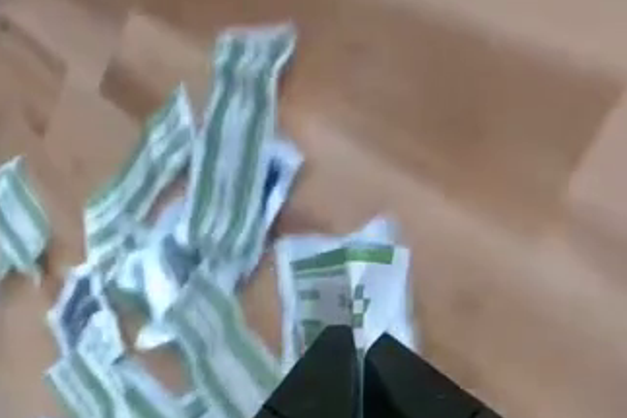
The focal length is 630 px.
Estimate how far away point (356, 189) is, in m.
0.194
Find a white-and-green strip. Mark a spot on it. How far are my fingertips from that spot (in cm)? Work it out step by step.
Where the fingertips would meet: pixel (361, 349), depth ~ 10.9 cm
White-and-green strip: pixel (253, 55), depth ~ 23.3 cm
Ahead = object depth - fingertip depth = 23.3 - 10.9 = 12.4 cm
Right of the fingertips ~ -2.8 cm
Down from the fingertips ~ -8.7 cm
Straight-line distance = sqrt(ahead**2 + right**2 + down**2) = sqrt(12.4**2 + (-2.8)**2 + (-8.7)**2) = 15.4 cm
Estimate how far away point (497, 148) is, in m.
0.164
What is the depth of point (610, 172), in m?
0.145
